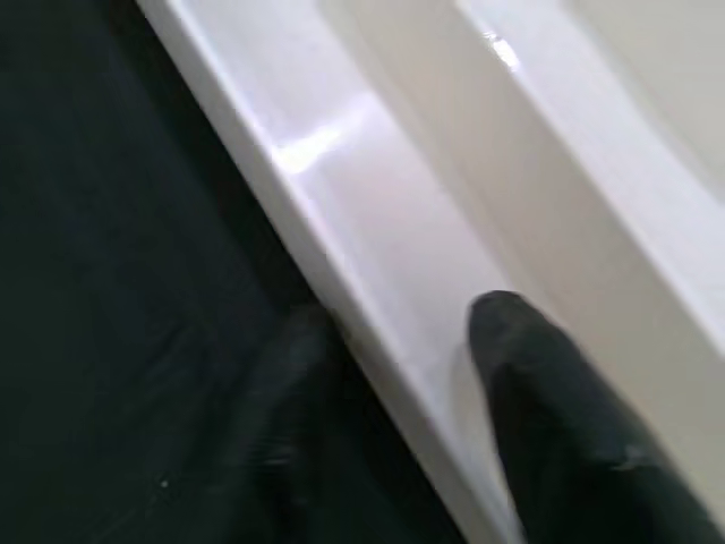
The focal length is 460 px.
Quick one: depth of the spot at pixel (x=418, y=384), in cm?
It's roughly 8.9 centimetres from the lens.
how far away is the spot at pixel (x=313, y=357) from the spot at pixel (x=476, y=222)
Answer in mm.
Straight line: 74 millimetres.
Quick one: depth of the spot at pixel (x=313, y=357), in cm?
The spot at pixel (x=313, y=357) sits about 7.7 centimetres away.
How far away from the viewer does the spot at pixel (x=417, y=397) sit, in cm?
8.8 centimetres.
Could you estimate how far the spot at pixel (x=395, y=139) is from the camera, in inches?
Approximately 5.2 inches.
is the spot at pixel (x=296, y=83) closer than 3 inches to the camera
no
